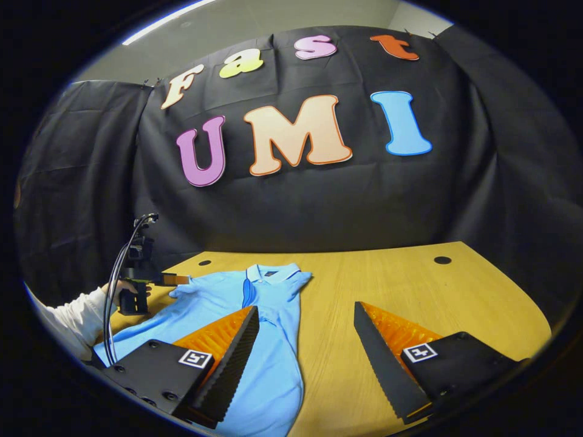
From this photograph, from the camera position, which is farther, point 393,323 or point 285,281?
point 285,281

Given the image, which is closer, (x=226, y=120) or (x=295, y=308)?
(x=295, y=308)

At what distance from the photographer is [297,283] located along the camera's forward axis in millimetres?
456

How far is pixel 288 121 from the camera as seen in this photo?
62.5 centimetres

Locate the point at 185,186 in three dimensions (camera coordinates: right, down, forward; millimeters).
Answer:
(-471, -162, 758)

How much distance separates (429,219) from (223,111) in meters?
0.938

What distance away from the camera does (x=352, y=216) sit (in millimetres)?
625

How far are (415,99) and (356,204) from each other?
53.7cm

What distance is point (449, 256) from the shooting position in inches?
16.96

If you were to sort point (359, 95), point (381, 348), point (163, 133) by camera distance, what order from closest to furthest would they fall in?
point (381, 348) < point (359, 95) < point (163, 133)

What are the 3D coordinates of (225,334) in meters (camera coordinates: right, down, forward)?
(-0.042, 0.079, 0.094)

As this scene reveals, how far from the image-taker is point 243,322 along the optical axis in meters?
0.111

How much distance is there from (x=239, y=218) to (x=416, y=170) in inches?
26.56

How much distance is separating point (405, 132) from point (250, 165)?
57.3cm

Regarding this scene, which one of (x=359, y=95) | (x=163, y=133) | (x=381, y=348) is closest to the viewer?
(x=381, y=348)

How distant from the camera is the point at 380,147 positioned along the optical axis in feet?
1.815

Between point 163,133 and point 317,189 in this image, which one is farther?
point 163,133

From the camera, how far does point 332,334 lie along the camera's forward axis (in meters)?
0.275

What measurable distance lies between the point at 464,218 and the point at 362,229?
0.414m

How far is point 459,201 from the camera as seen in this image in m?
0.500

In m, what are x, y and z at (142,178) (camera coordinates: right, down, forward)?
(-0.826, -0.253, 0.811)

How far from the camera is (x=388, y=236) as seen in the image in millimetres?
604

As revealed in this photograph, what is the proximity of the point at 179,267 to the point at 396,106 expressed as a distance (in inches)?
43.25
